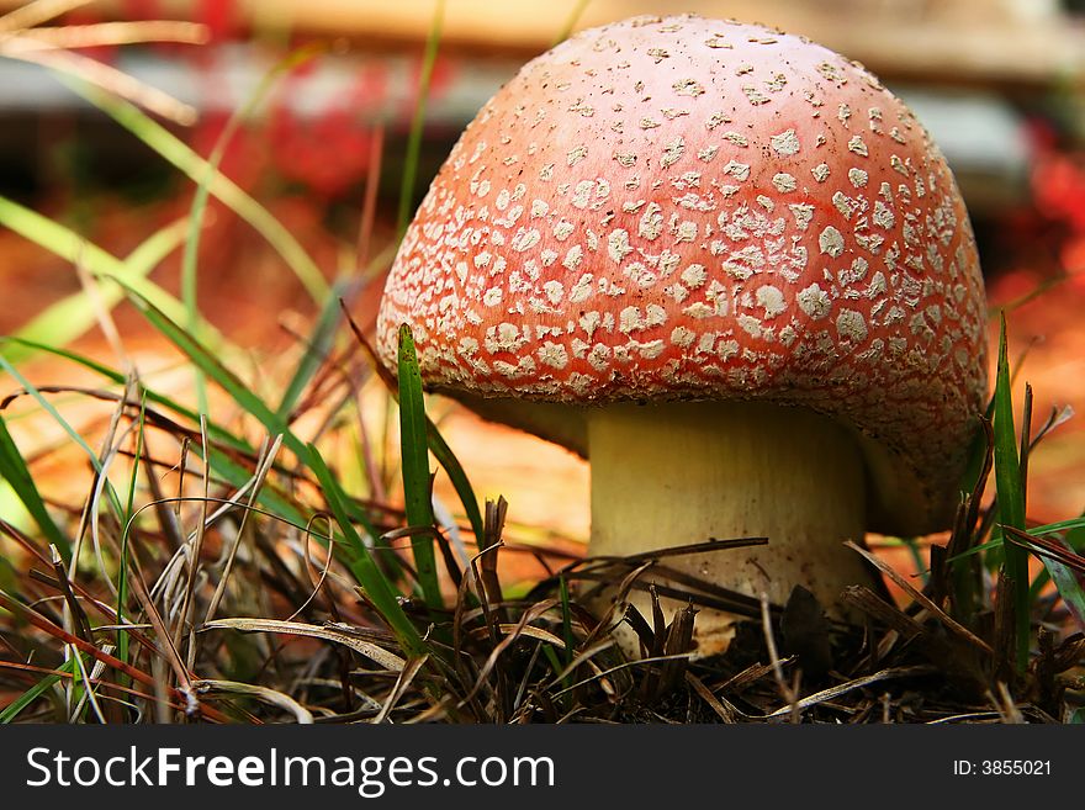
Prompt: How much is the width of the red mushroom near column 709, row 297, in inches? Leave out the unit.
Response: 3.1

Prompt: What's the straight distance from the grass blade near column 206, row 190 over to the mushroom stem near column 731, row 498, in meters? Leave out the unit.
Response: 0.100

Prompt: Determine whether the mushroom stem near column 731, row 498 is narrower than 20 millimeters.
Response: no

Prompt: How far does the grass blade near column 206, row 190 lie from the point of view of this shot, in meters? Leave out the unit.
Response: 0.253

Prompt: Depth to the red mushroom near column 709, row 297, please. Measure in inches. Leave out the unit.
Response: 7.5

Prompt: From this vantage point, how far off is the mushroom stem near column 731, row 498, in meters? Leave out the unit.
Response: 0.222

